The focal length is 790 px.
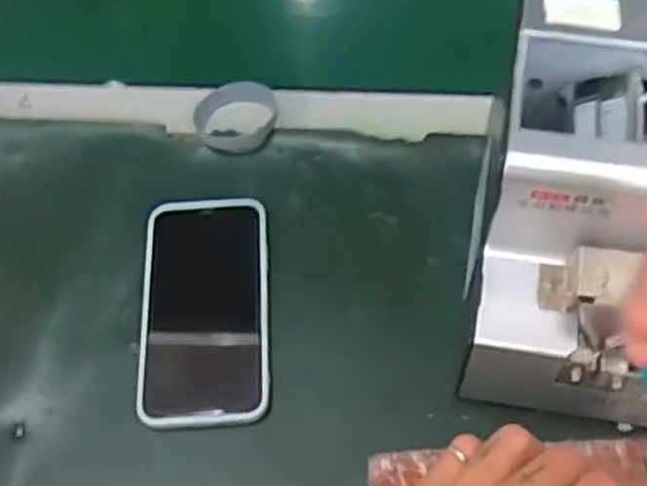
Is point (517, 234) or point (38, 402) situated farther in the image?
point (38, 402)

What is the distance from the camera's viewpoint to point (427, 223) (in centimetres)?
50.1

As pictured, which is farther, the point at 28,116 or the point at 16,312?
the point at 28,116

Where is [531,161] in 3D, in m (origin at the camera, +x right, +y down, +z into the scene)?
(0.093, -0.036, 0.353)

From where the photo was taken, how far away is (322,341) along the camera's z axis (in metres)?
0.472

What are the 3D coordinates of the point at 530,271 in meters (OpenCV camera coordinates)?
(0.103, 0.014, 0.393)

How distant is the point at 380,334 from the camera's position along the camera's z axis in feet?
1.556

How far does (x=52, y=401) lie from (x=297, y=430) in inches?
5.61

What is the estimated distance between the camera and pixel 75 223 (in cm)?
52.2

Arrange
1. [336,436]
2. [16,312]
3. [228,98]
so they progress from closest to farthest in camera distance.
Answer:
1. [336,436]
2. [16,312]
3. [228,98]

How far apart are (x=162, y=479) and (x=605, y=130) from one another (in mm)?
294

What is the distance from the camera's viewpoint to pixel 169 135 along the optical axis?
551 millimetres

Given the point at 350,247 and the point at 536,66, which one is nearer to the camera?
the point at 536,66

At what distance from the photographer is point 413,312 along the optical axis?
1.568ft

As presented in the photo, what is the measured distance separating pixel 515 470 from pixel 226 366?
0.182 metres

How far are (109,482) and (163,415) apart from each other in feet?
0.149

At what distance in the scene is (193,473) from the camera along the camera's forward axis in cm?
43.0

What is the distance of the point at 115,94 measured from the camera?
582mm

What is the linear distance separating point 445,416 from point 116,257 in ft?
0.737

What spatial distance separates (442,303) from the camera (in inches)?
18.74

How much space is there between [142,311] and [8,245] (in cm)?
10.9

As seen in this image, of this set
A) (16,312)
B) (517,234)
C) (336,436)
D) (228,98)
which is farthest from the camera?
(228,98)

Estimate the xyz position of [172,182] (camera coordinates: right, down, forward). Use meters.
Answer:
(-0.100, -0.040, 0.530)
